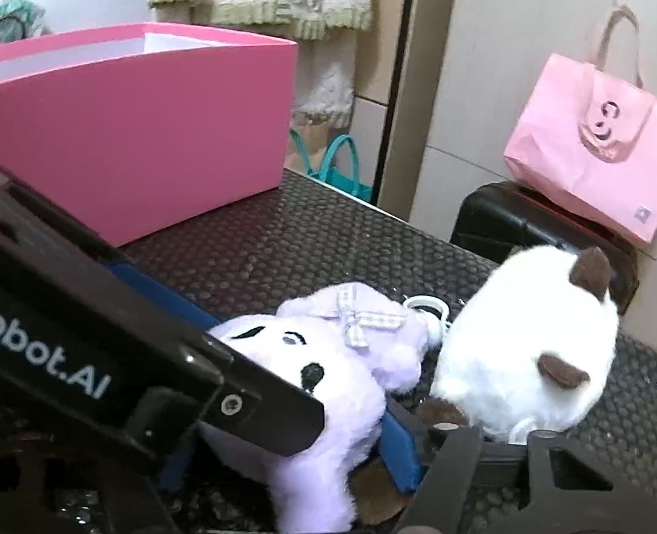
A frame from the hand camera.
Camera-to-point column 321, row 439 range?
about 4.7 inches
point column 576, row 293 vs point column 617, row 38, which is further away
point column 617, row 38
Estimate how far from the lens point column 625, row 33 is.
about 25.2 inches
Distance from point column 576, row 293 to point column 625, row 33?
about 33.1 inches
Find the distance between point column 487, row 91 and the camera.
about 34.9 inches
What's the camera's distance to point column 491, row 321?
about 5.9 inches
